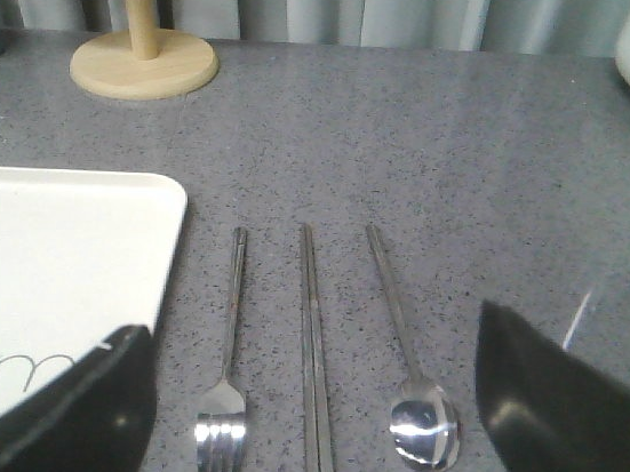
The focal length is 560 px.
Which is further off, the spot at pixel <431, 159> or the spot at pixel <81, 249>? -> The spot at pixel <431, 159>
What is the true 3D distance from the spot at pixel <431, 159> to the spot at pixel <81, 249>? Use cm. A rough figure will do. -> 29 centimeters
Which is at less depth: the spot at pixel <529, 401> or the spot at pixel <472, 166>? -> The spot at pixel <529, 401>
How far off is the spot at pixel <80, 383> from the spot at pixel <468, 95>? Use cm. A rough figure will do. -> 56 centimeters
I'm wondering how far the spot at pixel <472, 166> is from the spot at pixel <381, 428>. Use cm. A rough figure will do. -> 27 centimeters
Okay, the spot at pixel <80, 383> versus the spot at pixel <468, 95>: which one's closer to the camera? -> The spot at pixel <80, 383>
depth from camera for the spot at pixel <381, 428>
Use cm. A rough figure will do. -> 30 centimeters
